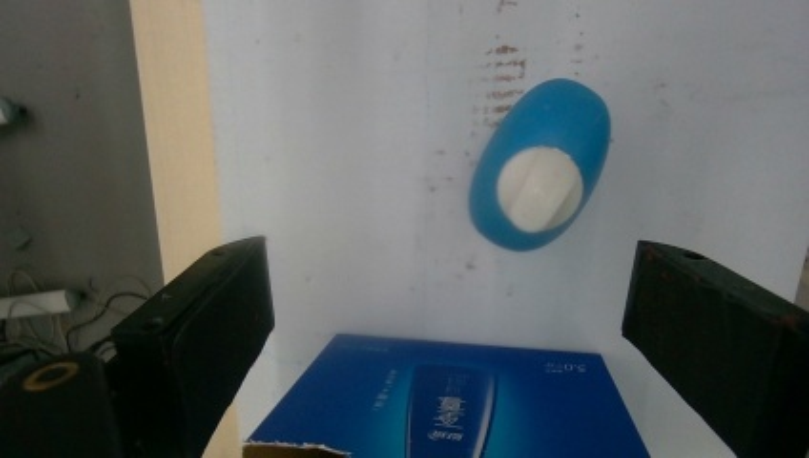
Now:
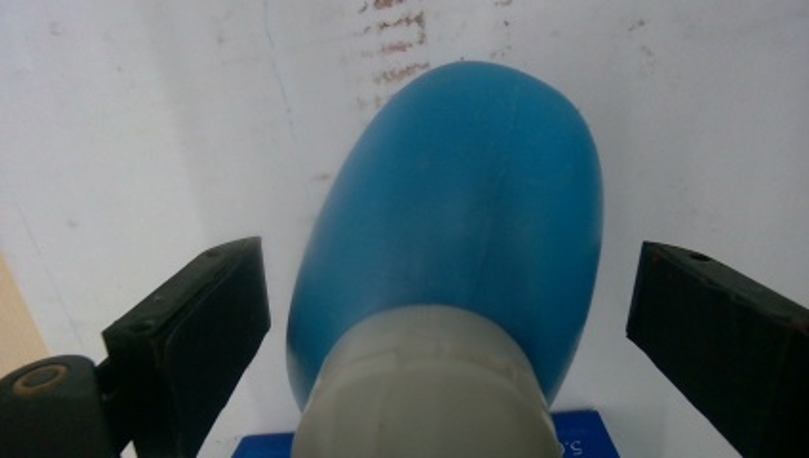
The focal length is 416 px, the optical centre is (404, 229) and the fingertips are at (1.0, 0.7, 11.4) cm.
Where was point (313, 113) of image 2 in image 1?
[443, 110]
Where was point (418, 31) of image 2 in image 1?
[520, 70]
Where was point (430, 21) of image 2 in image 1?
[528, 66]
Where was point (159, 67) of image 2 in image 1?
[352, 68]
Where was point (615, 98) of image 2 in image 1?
[640, 130]
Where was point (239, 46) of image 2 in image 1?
[406, 64]
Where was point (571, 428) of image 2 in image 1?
[579, 359]
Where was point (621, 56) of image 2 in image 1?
[647, 104]
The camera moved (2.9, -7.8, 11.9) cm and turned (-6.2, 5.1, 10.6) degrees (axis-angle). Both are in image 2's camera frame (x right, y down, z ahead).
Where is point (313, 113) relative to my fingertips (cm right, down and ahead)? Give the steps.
Same point in image 1: (443, 110)
Lens distortion: small
Without the rotation = (443, 110) rotated by (6.2, -5.1, -10.6) degrees = (379, 58)
Shift in x = 379 - 313 = 66 px
Pixels from centre = 379 - 404 = -25 px
Depth = (focal length × move right - pixels from centre × move ahead) / shift = (416 × 2.9 - (-25) × 11.9) / 66 = (1206.4 - (-297.5)) / 66 = 1503.9 / 66 = 22.8 cm
Right of the camera = (x - centre x) × depth / focal length = (313 - 404) × 22.8 / 416 = -5.0 cm
Down from the camera = (y - centre y) × depth / focal length = (113 - 229) × 22.8 / 416 = -6.4 cm
Offset = (right, down, depth) - fingertips = (-5.0, -6.4, 22.8) - (1.0, 0.7, 11.4) = (-6.0, -7.1, 11.4) cm
Between the fingers? no
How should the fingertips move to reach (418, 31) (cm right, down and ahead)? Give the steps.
Same point in image 1: (520, 70)
Lens distortion: small
Without the rotation = (520, 70) rotated by (6.2, -5.1, -10.6) degrees = (450, 3)
Shift in x = 450 - 418 = 32 px
Pixels from centre = 450 - 404 = 46 px
Depth = (focal length × move right - pixels from centre × move ahead) / shift = (416 × 2.9 - 46 × 11.9) / 32 = (1206.4 - 547.4) / 32 = 659 / 32 = 20.6 cm
Right of the camera = (x - centre x) × depth / focal length = (418 - 404) × 20.6 / 416 = 0.7 cm
Down from the camera = (y - centre y) × depth / focal length = (31 - 229) × 20.6 / 416 = -9.8 cm
Offset = (right, down, depth) - fingertips = (0.7, -9.8, 20.6) - (1.0, 0.7, 11.4) = (-0.3, -10.5, 9.2) cm
Between the fingers? no
